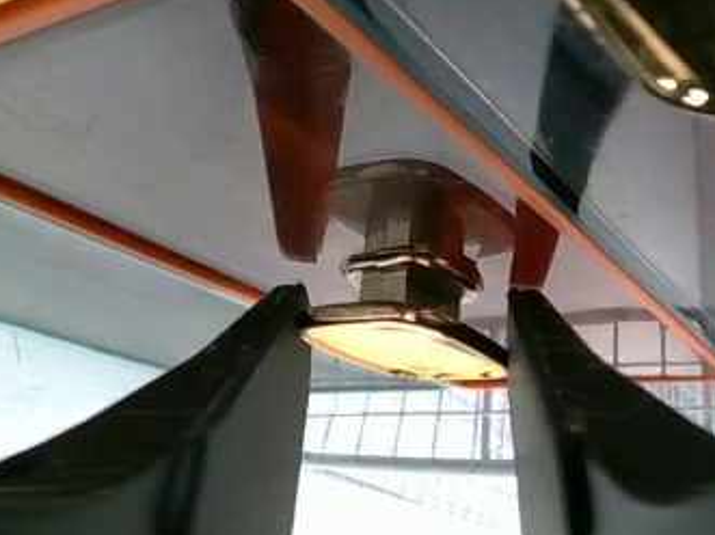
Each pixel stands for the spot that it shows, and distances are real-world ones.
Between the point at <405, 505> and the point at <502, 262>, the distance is 22.9 cm.
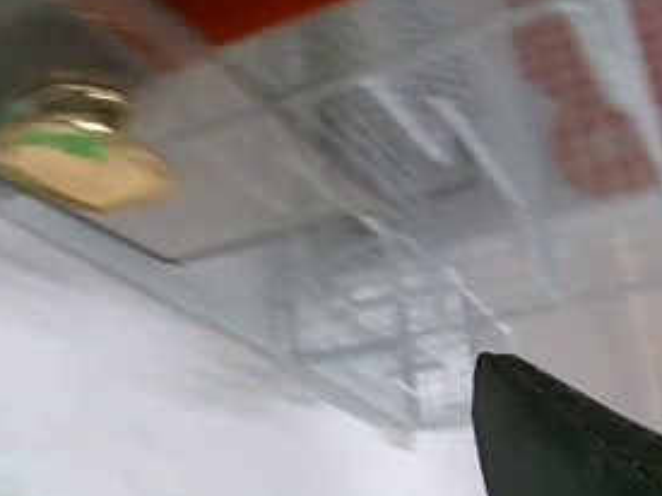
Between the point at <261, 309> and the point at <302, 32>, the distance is 23.4 cm.
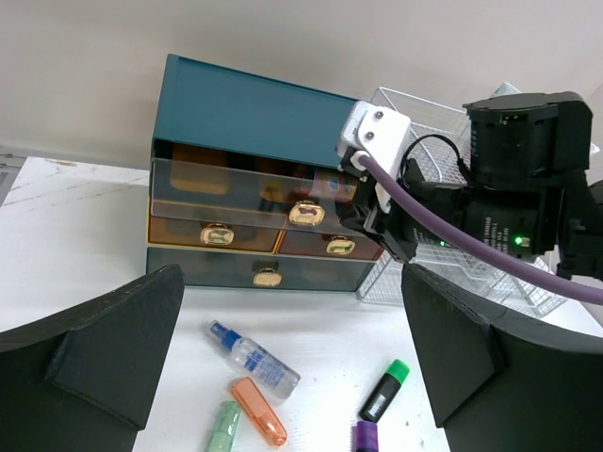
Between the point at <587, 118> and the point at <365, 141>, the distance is 14.3 cm.
